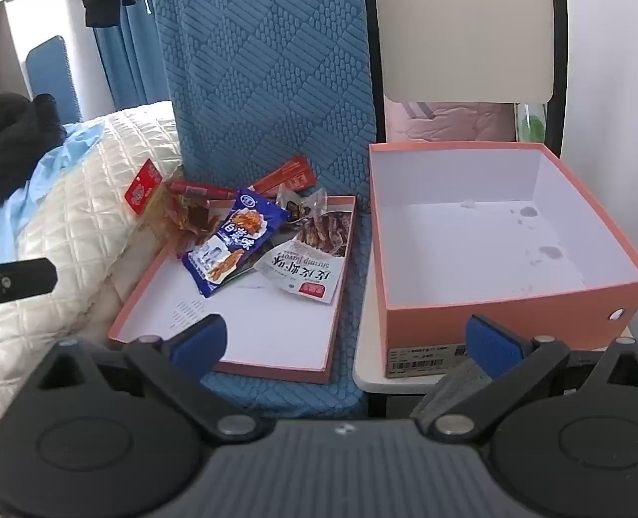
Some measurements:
The 3D distance between the surface at (x=354, y=93) and the surface at (x=513, y=399) comes to 541 millimetres.
The 3D distance between the surface at (x=602, y=25) and the surface at (x=94, y=8) comes to 1875 millimetres.
The 3D distance between the surface at (x=243, y=105) and the surface at (x=187, y=43) comes to 151 millimetres.
